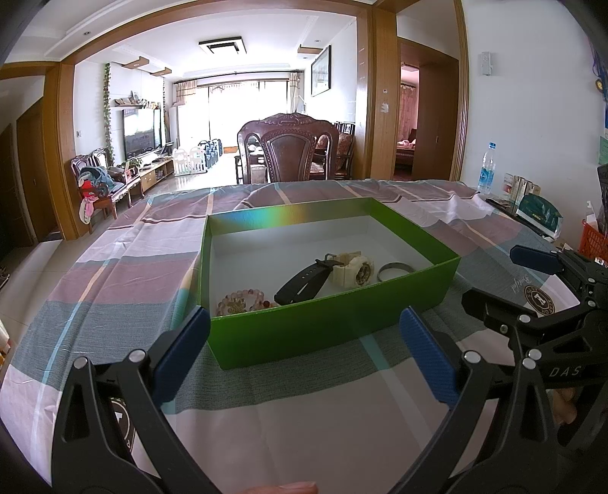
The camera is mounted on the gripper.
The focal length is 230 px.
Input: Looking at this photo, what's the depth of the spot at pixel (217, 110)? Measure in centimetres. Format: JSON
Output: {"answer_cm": 460.7}
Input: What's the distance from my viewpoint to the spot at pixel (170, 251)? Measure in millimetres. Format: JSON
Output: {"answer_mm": 362}
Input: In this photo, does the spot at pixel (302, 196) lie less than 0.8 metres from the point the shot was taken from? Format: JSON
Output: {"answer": true}
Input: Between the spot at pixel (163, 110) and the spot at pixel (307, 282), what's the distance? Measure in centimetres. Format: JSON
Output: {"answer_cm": 588.8}
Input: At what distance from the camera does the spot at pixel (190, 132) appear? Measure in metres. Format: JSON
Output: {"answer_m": 4.701}
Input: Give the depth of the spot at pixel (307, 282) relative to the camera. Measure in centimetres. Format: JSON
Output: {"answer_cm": 24.3}
